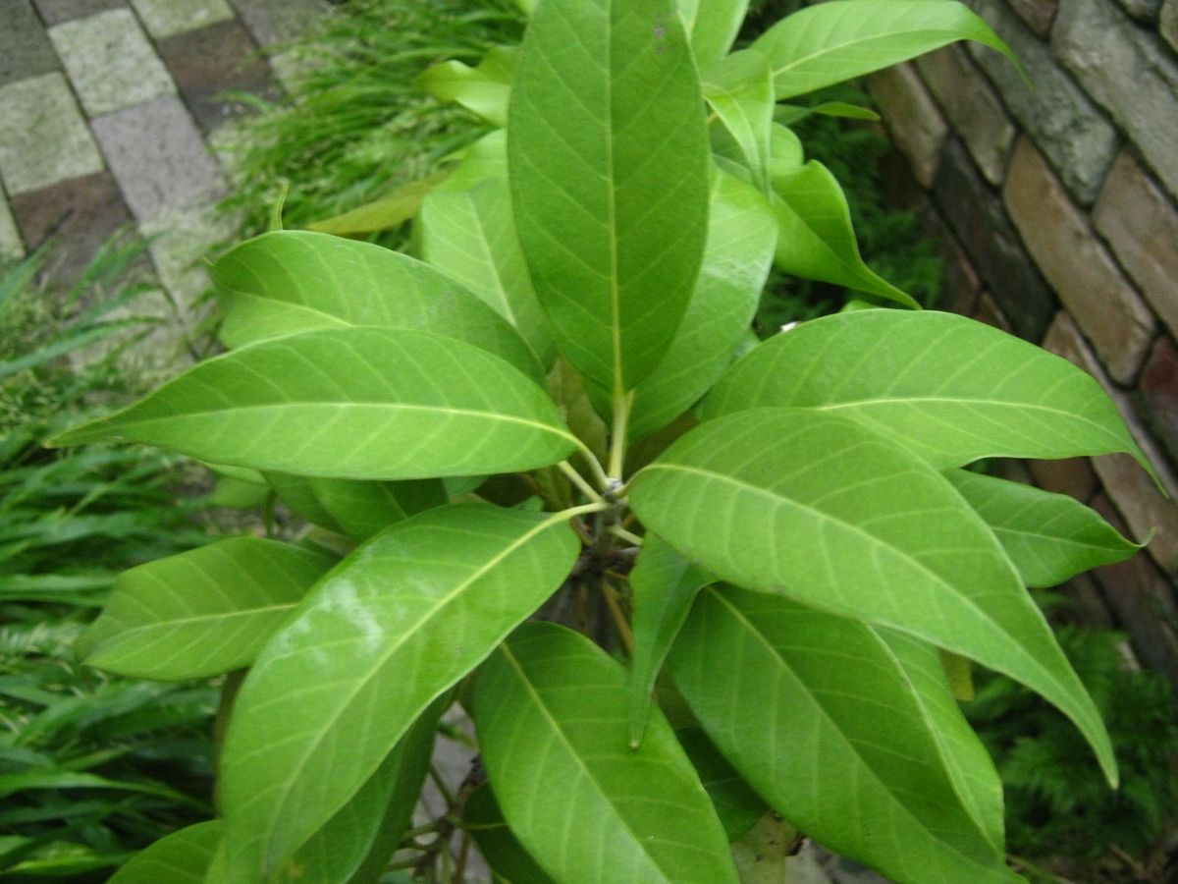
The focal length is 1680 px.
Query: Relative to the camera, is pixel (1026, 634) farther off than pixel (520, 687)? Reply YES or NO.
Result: NO
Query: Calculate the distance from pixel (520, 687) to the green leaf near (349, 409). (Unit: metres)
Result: about 0.116 m
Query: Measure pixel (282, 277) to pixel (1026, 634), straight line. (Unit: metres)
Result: about 0.270 m
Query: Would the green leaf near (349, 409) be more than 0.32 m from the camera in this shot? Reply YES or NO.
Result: YES
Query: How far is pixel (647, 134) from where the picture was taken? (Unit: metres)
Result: about 0.533 m
